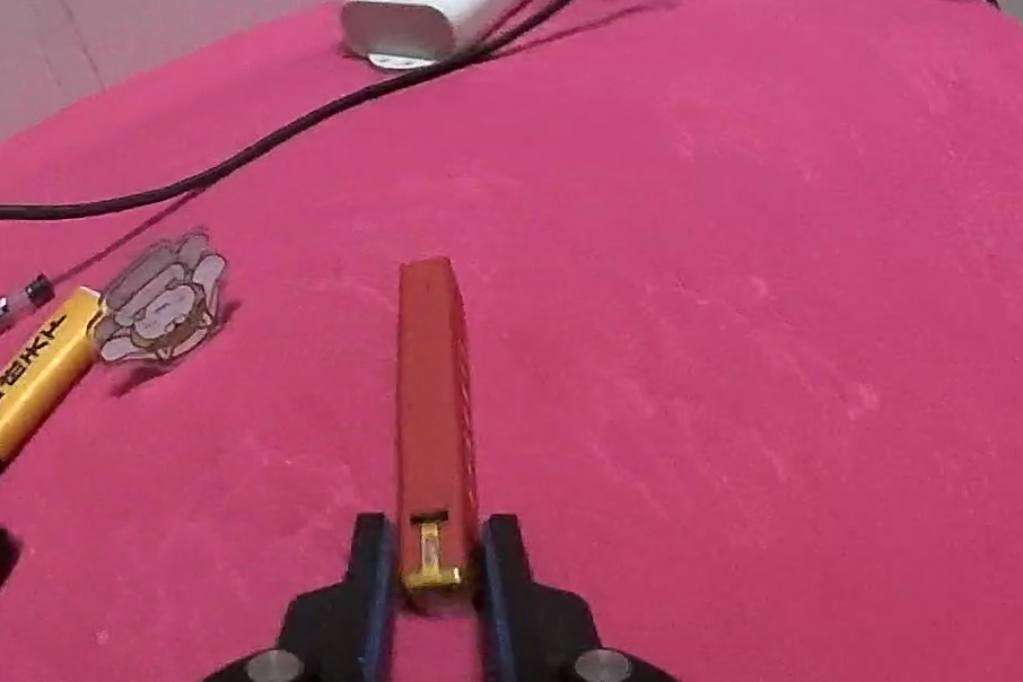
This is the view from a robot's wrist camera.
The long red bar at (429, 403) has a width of 1.5 cm.
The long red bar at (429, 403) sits 14.0 cm from the camera.
